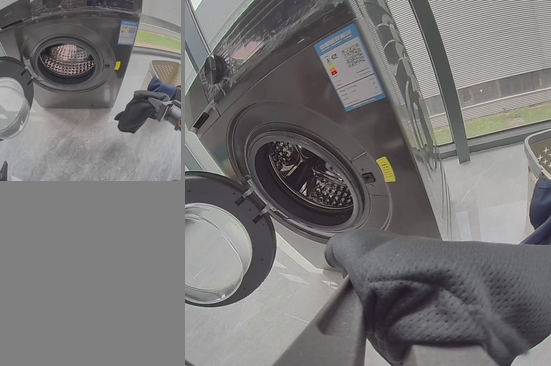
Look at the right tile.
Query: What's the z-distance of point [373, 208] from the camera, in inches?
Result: 16.8 in from the camera.
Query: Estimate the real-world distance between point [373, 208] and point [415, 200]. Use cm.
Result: About 10.2 cm, straight-line.
